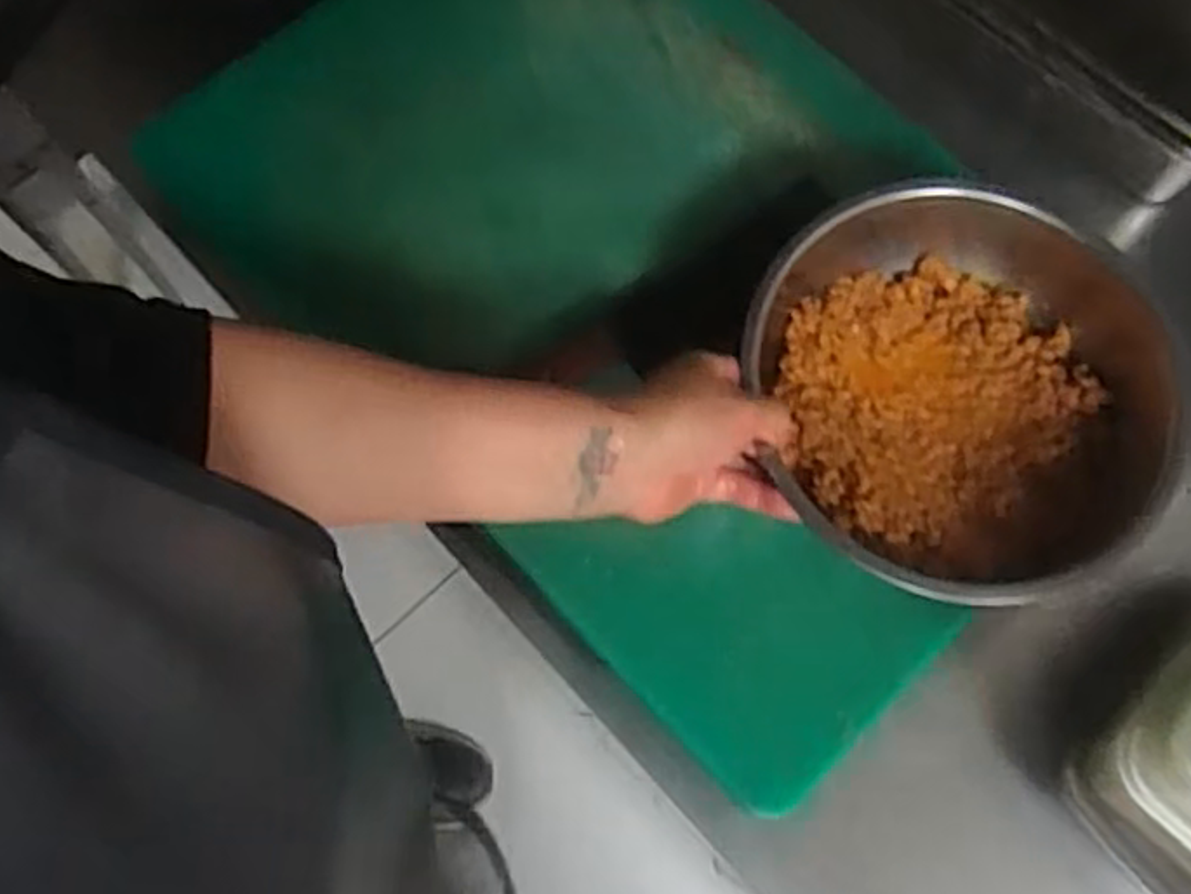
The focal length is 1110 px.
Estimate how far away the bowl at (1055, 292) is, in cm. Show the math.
Edges: (749, 389), (1181, 389)
Actual size ≈ 25.9 cm
Size in the image = 1181 − 749 = 432 px
Distance from the camera = focal length × actual size ÷ size in the image = 1110 × 25.9 ÷ 432 = 66.5 cm
